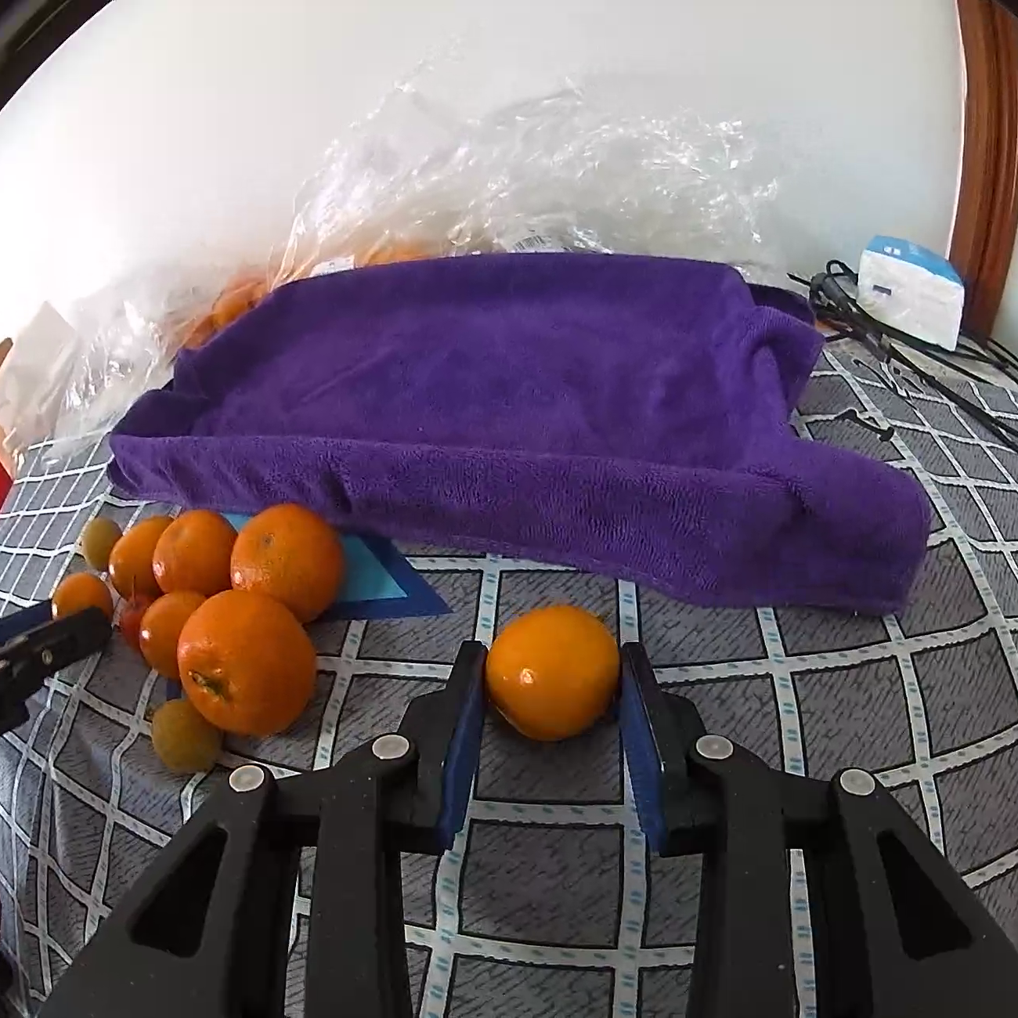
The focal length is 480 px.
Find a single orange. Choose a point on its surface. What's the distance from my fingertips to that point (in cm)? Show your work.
Where the fingertips would meet: at (556, 665), depth ≈ 12.9 cm
Single orange: at (553, 672), depth ≈ 9.8 cm
Forward = object depth - fingertip depth = 9.8 - 12.9 = -3.1 cm
Right of the fingertips ≈ -0.1 cm
Down from the fingertips ≈ -0.7 cm
Total distance = sqrt(forward^2 + right^2 + down^2) = sqrt((-3.1)^2 + (-0.1)^2 + (-0.7)^2) = 3.2 cm
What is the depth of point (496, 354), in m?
0.24
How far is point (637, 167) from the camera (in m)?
0.29
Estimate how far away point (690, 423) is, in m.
0.19
